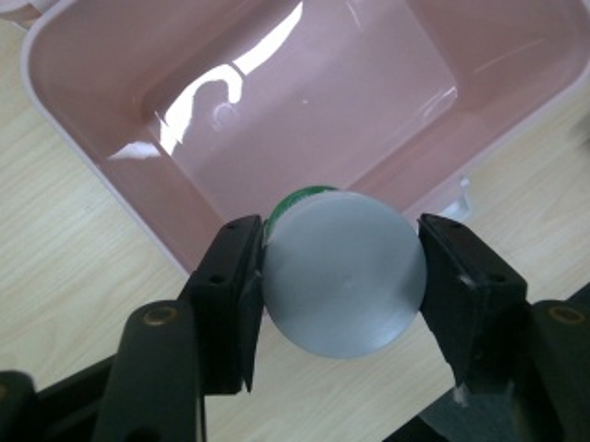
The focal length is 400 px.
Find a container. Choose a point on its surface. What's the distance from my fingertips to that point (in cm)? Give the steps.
Where the fingertips would meet: pixel (336, 247), depth ≈ 11.4 cm
Container: pixel (342, 273), depth ≈ 9.4 cm
Forward = object depth - fingertip depth = 9.4 - 11.4 = -2.0 cm
Right of the fingertips ≈ 0.0 cm
Down from the fingertips ≈ 0.5 cm
Total distance = √(forward² + right² + down²) = √((-2.0)² + 0.0² + 0.5²) = 2.1 cm
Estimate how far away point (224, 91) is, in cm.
28.6
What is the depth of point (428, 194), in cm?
18.7
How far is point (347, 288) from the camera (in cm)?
9.4
